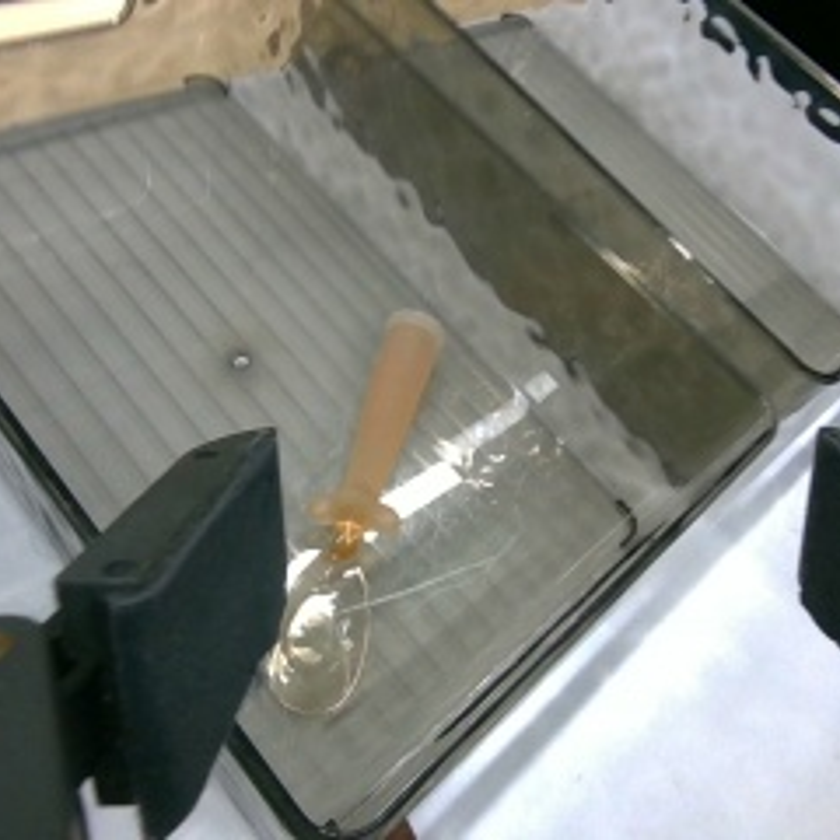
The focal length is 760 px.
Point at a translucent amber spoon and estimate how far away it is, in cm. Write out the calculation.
Location: (320, 656)
Edge pixels: (315, 500), (396, 522)
Span in the image = √((396 − 315)² + (522 − 500)²) = 84 px
Physical span ≈ 2.5 cm
Distance from the camera = focal length × physical span ÷ span in the image = 760 × 2.5 ÷ 84 = 22.6 cm
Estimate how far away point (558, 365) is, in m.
0.25
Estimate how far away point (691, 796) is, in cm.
22.0
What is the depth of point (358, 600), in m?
0.22
